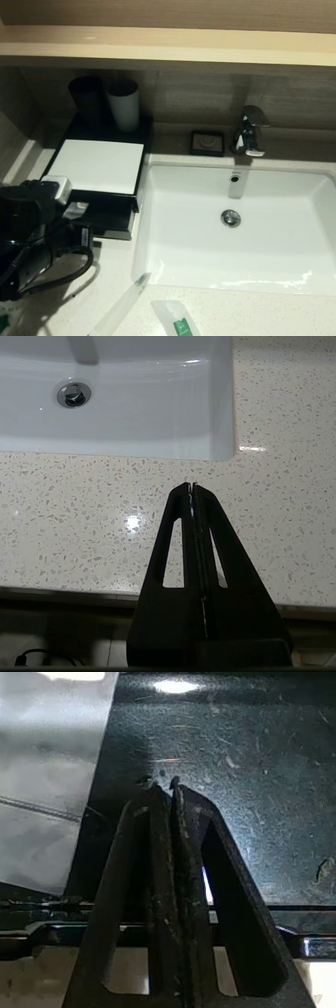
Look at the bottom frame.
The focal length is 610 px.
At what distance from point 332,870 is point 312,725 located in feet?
0.11

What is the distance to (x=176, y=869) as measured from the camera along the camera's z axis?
0.11 m

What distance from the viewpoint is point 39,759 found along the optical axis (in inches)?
5.07

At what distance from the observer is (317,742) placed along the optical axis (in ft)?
0.46

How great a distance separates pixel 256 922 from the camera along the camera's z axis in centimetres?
9.5

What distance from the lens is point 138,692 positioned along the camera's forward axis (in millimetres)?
136

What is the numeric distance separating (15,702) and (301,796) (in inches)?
2.64

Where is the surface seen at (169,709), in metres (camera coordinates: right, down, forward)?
(0.000, -0.029, 0.137)

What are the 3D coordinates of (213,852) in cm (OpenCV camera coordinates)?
(0.8, 0.2, 11.4)

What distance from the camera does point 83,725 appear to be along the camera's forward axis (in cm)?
13.0

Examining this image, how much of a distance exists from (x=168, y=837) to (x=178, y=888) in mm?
15

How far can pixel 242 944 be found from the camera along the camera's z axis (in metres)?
0.10

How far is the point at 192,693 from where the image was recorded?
138 millimetres

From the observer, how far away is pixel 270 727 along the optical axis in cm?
14.0

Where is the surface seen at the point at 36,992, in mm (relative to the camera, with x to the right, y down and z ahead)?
(-31, 36, 141)
